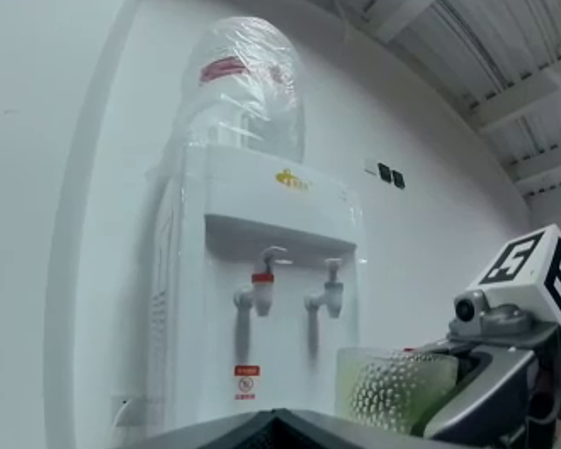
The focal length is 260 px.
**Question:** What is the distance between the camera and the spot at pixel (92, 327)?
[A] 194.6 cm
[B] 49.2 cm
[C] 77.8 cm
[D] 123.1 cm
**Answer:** B

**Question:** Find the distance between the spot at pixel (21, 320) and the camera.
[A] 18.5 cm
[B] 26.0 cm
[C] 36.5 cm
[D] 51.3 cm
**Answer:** B

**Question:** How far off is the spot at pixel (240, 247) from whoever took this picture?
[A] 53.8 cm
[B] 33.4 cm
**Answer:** B

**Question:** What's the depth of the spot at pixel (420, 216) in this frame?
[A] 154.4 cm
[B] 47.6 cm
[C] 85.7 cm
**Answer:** A

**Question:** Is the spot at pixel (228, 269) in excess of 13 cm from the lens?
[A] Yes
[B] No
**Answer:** A

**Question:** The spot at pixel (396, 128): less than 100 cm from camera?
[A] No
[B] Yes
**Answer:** A

